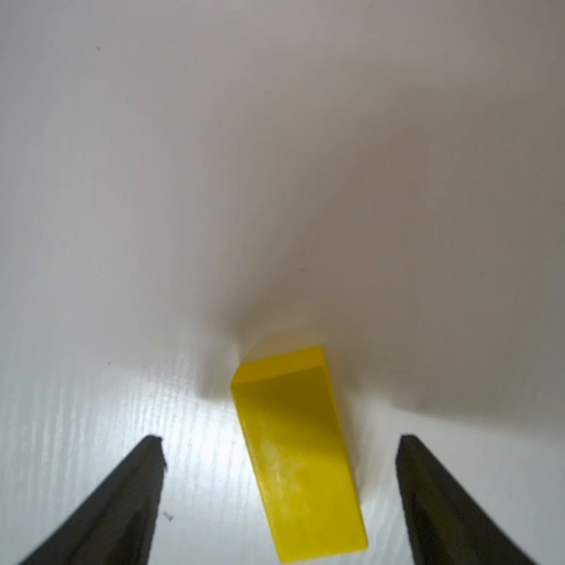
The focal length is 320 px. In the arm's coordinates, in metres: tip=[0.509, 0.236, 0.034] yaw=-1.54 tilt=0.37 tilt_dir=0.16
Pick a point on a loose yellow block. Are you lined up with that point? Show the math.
Loose yellow block: pixel (296, 450)
Going straight down, the gripper lands at: (276, 450)
Gap right in the picture ≈ 0.007 m
Gap up in the picture ≈ 0.000 m
Picture right, in the arm's axes = (cos(yaw), sin(yaw)) = (cos(-1.54), sin(-1.54)) = (0.031, -1.000)
Picture up, in the arm's axes = (-sin(yaw), cos(yaw)) = (1.000, 0.031)
Move = gap right × picture right + gap up × picture up = 0.007 × (0.031, -1.000) + 0.000 × (1.000, 0.031) = (0.000, -0.007) m
New position = tip + move = (0.509, 0.236) + (0.000, -0.007) = (0.509, 0.229) m
Distance to move = √(0.000² + (-0.007)²) = 0.007 m
Lined up (within 0.02 m)? 0.007 < 0.02, so yes
